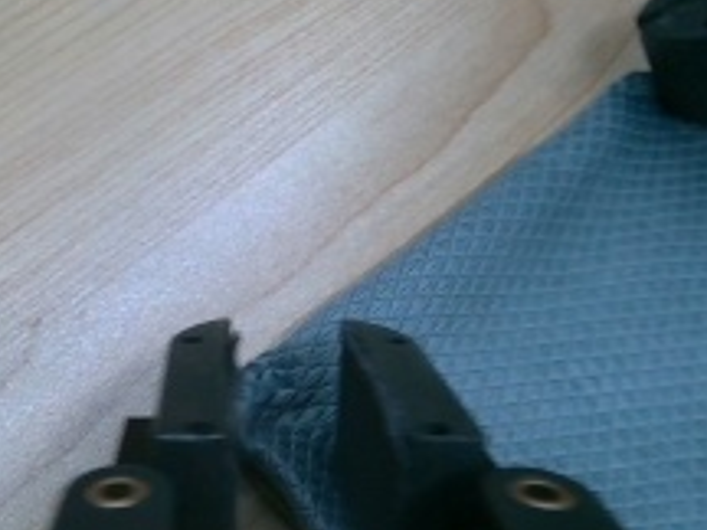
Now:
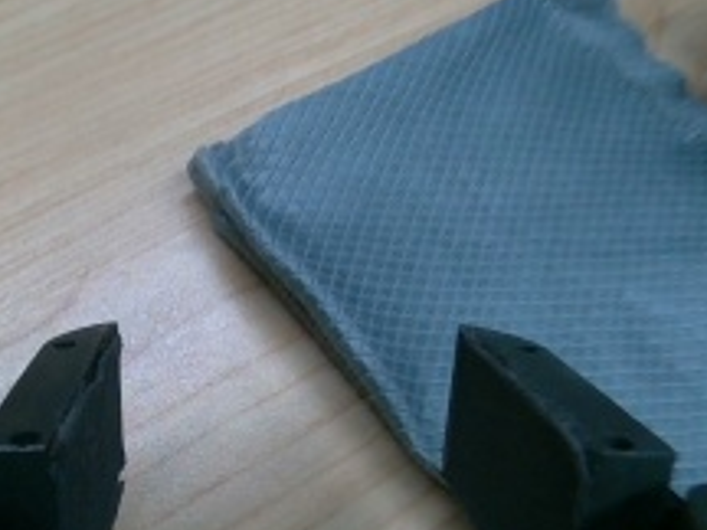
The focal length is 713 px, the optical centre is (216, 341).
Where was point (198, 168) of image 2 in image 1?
moved
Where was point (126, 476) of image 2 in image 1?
out of view
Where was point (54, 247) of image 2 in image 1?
[0, 293]
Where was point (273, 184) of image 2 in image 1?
moved
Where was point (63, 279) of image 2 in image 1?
[15, 331]
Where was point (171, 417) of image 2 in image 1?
hidden
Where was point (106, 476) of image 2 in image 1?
on the gripper
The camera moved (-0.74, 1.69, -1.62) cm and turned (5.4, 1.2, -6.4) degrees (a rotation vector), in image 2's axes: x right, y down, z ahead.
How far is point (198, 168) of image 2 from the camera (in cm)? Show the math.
Same point in image 1: it moved, so can't triangulate
Estimated depth ≈ 14.0 cm
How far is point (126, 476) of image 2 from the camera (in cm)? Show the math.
Same point in image 1: out of view, so can't triangulate
Estimated depth ≈ 11.8 cm
